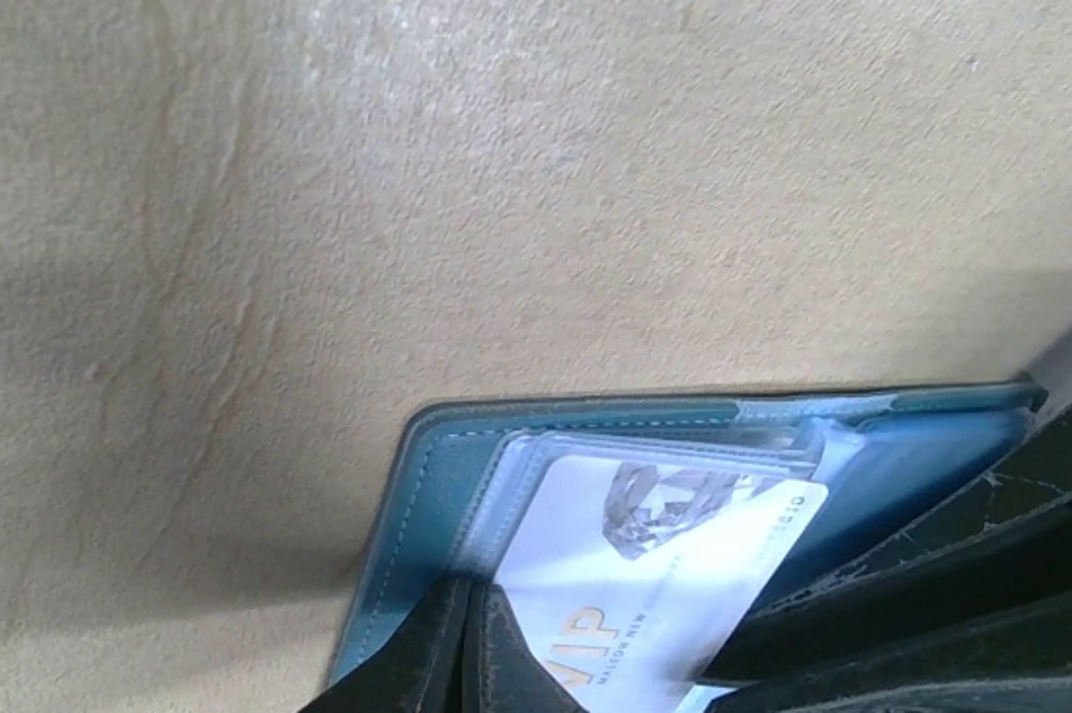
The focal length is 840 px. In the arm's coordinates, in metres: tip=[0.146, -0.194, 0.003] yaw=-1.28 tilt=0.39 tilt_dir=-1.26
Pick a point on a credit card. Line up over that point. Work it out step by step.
Credit card: at (657, 577)
Where the gripper would land: (456, 571)
Gap right in the picture ≈ 0.034 m
Gap up in the picture ≈ -0.002 m
Picture right, in the arm's axes = (cos(yaw), sin(yaw)) = (cos(-1.28), sin(-1.28)) = (0.287, -0.958)
Picture up, in the arm's axes = (-sin(yaw), cos(yaw)) = (0.958, 0.287)
Move = gap right · picture right + gap up · picture up = 0.034 · (0.287, -0.958) + (-0.002) · (0.958, 0.287) = (0.008, -0.033) m
Goal = tip + move = (0.146, -0.194) + (0.008, -0.033) = (0.154, -0.227) m
Length of the move = √(0.008² + (-0.033)²) = 0.034 m
Already lined up (within 0.02 m)? 0.034 ≥ 0.02, so no
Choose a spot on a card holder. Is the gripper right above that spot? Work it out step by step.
Card holder: at (429, 493)
Where the gripper would land: (456, 571)
Gap right in the picture ≈ -0.005 m
Gap up in the picture ≈ 0.029 m
Picture right, in the arm's axes = (cos(yaw), sin(yaw)) = (cos(-1.28), sin(-1.28)) = (0.287, -0.958)
Picture up, in the arm's axes = (-sin(yaw), cos(yaw)) = (0.958, 0.287)
Move = gap right · picture right + gap up · picture up = -0.005 · (0.287, -0.958) + 0.029 · (0.958, 0.287) = (0.026, 0.013) m
Goal = tip + move = (0.146, -0.194) + (0.026, 0.013) = (0.172, -0.181) m
Length of the move = √(0.026² + 0.013²) = 0.029 m
Lined up (within 0.02 m)? 0.029 ≥ 0.02, so no
